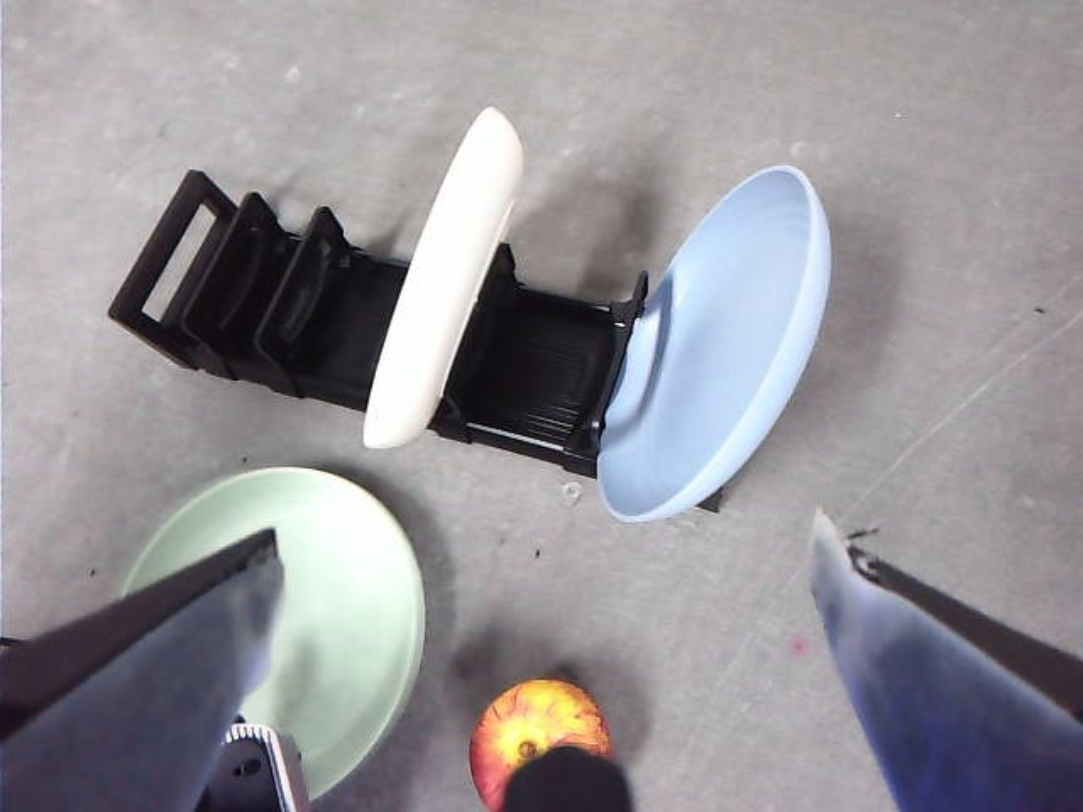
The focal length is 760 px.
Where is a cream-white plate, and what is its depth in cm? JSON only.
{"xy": [449, 279], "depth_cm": 34.1}
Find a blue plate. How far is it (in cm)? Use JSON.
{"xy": [720, 339], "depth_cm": 43.0}
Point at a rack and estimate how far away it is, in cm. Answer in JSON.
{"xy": [307, 305], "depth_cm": 53.1}
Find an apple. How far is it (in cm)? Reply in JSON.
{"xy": [533, 729], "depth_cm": 37.1}
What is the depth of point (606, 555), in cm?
46.3
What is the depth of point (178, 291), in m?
0.54
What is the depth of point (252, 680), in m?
0.12
